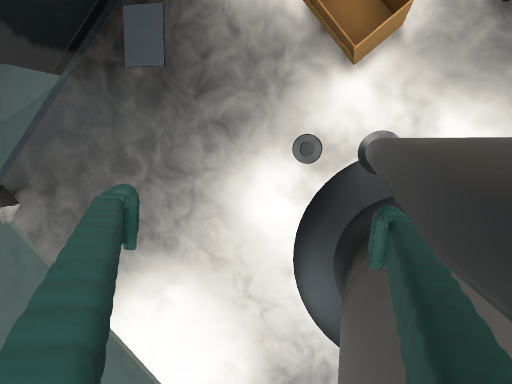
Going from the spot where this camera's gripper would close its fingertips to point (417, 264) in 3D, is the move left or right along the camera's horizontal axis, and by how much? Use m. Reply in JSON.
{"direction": "right", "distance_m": 0.079}

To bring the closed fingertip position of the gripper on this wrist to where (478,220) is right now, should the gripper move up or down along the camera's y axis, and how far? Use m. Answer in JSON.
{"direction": "up", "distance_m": 0.022}

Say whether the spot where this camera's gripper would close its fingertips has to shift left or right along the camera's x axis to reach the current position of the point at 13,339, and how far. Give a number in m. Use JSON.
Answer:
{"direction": "left", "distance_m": 0.059}

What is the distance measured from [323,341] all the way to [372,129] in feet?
1.413

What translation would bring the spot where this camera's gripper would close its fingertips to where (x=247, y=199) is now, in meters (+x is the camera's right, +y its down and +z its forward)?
(-0.017, -0.010, 0.419)

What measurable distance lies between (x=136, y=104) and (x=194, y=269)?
14.73 inches

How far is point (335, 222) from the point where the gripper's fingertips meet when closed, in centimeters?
39.1

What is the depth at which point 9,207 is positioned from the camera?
84.9cm

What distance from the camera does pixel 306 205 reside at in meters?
0.692

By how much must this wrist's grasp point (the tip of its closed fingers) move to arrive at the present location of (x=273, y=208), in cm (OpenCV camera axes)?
(3.5, 0.7, 40.8)

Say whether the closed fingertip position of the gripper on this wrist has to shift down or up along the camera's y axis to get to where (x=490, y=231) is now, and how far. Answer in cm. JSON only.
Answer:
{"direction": "up", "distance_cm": 2.1}

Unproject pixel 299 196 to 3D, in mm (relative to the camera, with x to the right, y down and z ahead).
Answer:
(85, 9, 693)

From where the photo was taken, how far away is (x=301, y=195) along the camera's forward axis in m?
0.692

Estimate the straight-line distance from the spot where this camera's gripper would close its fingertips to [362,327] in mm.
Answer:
138

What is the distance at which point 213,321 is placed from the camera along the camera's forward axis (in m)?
0.782

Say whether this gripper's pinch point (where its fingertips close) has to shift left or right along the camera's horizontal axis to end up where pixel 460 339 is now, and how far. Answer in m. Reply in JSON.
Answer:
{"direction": "right", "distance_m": 0.061}

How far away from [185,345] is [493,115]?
76.3 centimetres

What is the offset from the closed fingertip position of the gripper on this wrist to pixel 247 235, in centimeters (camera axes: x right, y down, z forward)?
(-1.7, 6.4, 43.0)

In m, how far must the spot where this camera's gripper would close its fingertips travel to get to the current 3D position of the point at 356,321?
0.147

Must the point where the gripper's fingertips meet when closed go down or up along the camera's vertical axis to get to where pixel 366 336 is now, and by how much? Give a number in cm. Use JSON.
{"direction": "down", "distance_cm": 9.6}
